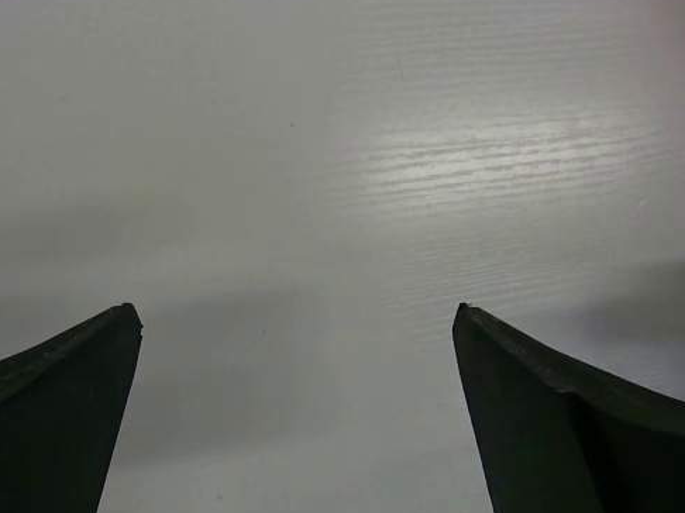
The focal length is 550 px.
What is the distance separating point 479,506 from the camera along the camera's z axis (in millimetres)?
290

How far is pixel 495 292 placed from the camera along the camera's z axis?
28.0 cm

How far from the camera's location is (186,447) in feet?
0.88

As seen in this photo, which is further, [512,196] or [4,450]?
[512,196]

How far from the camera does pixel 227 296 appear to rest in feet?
0.87

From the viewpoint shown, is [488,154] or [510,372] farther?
[488,154]

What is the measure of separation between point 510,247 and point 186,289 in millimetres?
161

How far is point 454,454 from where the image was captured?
0.29m

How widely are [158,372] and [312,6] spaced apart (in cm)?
18.9

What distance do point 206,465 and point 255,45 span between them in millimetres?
205

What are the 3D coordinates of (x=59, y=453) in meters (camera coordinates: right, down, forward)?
(-0.054, 0.038, 0.104)

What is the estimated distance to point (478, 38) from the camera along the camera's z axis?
0.27 meters

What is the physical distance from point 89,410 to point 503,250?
0.702 ft

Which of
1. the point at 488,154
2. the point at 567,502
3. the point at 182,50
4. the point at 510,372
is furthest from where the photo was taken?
the point at 488,154

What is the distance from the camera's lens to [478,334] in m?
0.13

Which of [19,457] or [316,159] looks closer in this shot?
[19,457]

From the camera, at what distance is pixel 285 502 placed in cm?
27.7

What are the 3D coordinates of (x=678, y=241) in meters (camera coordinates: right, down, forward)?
(0.173, -0.008, 0.290)

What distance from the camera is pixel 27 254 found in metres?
0.25

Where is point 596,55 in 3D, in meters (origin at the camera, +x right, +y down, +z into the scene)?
(0.126, -0.099, 0.276)

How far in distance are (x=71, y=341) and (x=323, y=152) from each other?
0.17 meters

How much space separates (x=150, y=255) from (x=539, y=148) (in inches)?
7.74

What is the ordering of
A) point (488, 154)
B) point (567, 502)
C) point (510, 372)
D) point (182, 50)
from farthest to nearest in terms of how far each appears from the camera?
point (488, 154) > point (182, 50) > point (510, 372) > point (567, 502)
